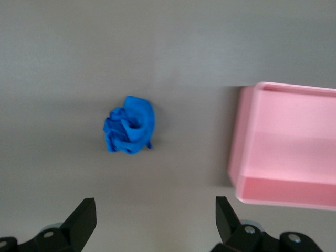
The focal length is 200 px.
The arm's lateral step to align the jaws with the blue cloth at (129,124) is 70 mm to the left.
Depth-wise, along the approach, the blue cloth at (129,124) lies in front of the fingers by 273 mm.
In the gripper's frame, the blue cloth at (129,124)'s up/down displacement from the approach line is 33 mm up.
